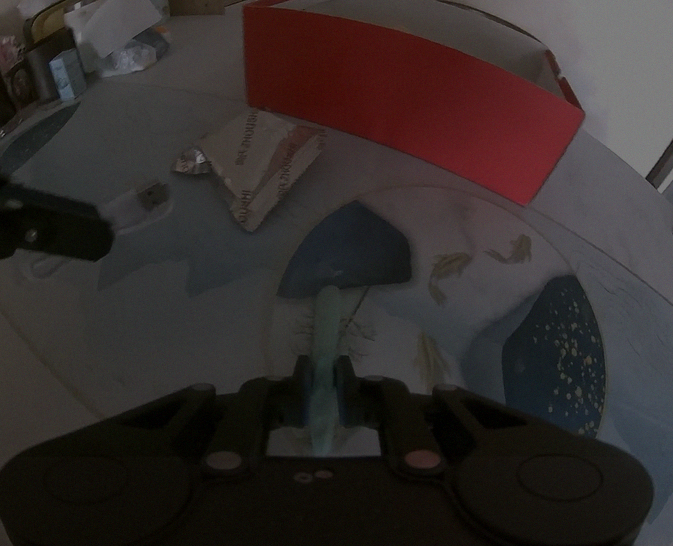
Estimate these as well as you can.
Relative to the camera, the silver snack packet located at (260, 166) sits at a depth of 0.213 meters.
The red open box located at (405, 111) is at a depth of 0.240 meters.
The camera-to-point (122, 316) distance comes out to 0.171 meters.
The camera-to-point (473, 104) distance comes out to 0.208 meters.
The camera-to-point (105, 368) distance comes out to 0.153 meters.
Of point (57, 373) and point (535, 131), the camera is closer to point (57, 373).
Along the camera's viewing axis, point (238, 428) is 0.065 meters out.
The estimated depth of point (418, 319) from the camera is 0.193 meters.
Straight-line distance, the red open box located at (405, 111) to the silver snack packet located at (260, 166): 0.122 meters.
